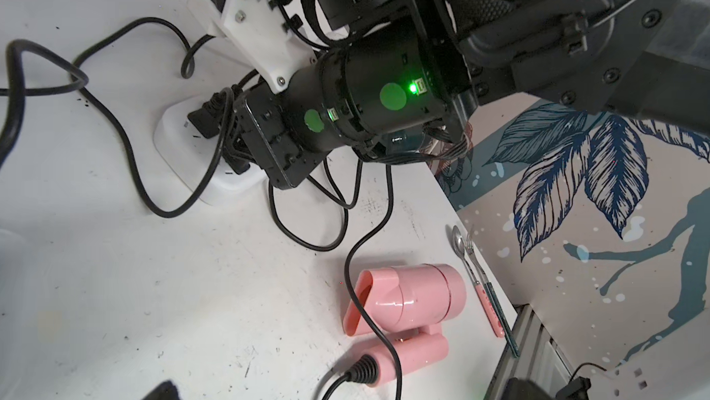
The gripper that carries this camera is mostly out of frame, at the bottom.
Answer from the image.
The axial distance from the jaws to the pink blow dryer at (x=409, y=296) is twenty-two centimetres.
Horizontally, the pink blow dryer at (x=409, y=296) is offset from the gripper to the right.
